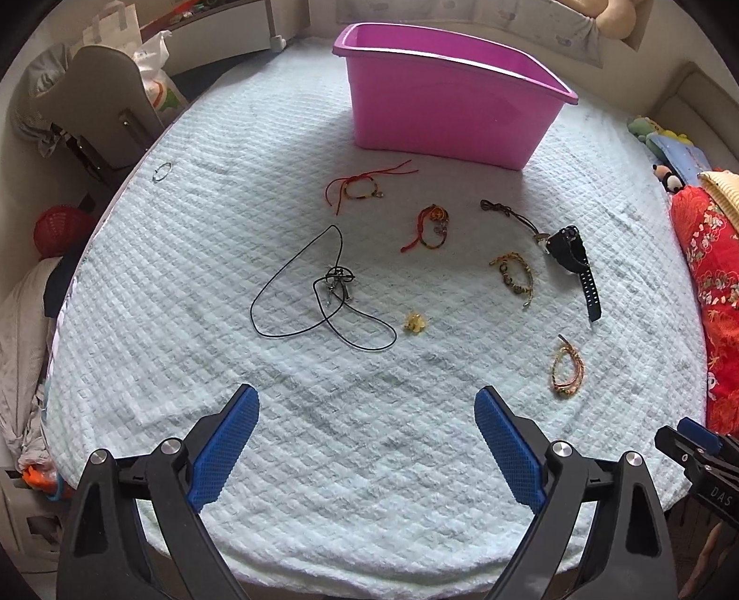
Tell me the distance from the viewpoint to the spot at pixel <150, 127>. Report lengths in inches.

Maybe 21.1 in.

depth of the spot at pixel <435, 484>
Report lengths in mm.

231 mm or so.

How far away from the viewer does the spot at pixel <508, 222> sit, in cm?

Maybe 37.0 cm.

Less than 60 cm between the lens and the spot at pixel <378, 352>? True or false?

true

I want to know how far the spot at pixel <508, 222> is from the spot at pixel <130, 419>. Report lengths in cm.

It's about 56.5 cm.

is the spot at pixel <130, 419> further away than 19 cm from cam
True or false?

true

